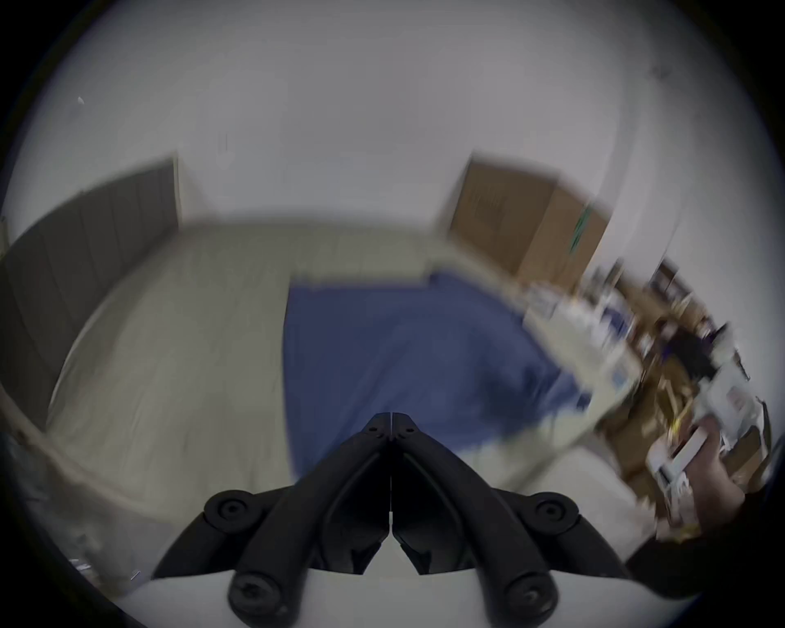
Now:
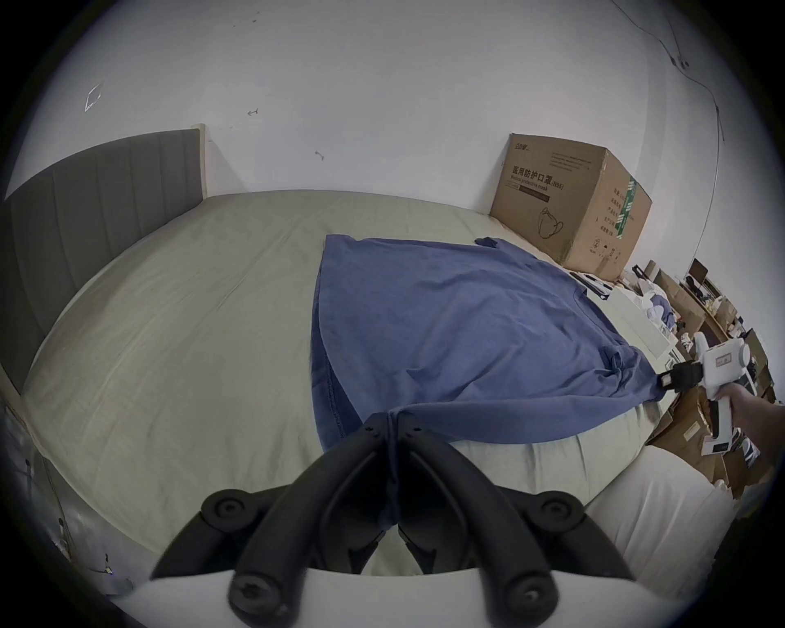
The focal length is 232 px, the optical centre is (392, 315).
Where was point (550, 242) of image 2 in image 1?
[501, 260]
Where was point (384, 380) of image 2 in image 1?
[331, 413]
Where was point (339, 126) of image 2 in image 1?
[304, 151]
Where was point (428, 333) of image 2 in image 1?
[365, 375]
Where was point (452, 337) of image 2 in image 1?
[382, 377]
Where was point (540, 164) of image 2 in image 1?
[497, 184]
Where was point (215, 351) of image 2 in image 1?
[217, 395]
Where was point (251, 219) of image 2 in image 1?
[225, 256]
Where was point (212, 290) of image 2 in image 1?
[203, 341]
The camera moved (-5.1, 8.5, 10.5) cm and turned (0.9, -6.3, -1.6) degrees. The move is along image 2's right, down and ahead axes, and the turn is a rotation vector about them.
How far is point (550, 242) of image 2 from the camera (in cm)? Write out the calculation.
In image 1: (501, 260)
Lens distortion: too large to triangulate
Estimated depth ~ 75.9 cm
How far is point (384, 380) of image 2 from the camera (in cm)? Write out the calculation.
In image 1: (331, 413)
Lens distortion: too large to triangulate
Estimated depth ~ 21.6 cm
